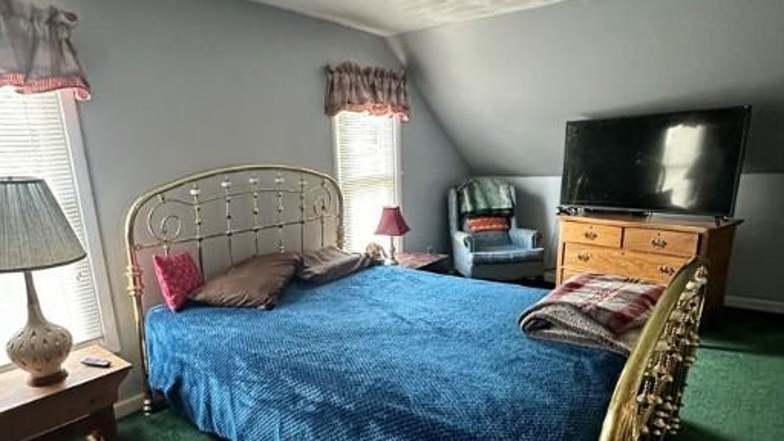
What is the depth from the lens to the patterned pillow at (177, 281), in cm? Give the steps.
Edge pixels: (159, 254), (178, 311)
Physical size across the line of sight ≈ 33.1 cm
Apparent size = √((178 − 159)² + (311 − 254)²) = 60 px
Focal length ≈ 470 px
Distance = focal length × physical size ÷ apparent size = 470 × 33.1 ÷ 60 = 259.3 cm
